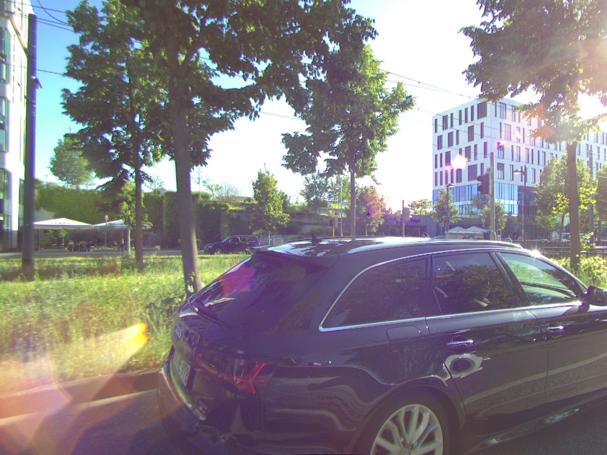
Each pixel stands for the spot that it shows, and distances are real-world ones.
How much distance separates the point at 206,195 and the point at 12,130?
21926 millimetres

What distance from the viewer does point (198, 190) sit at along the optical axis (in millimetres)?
50228

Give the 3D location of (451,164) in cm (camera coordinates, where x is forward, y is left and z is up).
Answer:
(6955, -2836, 1155)

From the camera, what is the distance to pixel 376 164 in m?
21.1

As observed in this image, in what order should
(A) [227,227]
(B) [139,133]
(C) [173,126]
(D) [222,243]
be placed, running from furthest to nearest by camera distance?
(A) [227,227]
(B) [139,133]
(C) [173,126]
(D) [222,243]

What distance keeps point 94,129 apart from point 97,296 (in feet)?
38.0

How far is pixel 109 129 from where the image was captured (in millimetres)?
15235

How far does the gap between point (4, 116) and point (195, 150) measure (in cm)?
3001

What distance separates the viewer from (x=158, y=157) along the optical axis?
1803cm

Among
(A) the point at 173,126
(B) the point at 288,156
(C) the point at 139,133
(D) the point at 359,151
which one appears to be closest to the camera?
(A) the point at 173,126

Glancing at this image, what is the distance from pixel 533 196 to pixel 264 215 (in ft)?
71.7

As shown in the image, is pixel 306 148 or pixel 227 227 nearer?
pixel 306 148

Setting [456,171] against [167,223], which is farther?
[456,171]

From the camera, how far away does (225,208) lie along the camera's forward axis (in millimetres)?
48453

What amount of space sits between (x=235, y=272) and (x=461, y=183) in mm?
72504

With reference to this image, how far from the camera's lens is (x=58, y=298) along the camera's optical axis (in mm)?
6132

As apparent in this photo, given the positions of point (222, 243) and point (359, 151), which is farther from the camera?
point (359, 151)

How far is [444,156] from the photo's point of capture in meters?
71.2

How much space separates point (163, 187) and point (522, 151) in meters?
61.9

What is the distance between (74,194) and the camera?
46.1 m

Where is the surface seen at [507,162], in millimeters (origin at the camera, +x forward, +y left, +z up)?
(64881, -36850, 11190)

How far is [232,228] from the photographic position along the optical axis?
4557 cm

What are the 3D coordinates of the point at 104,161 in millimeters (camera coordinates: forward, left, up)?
(14589, 7405, 2362)
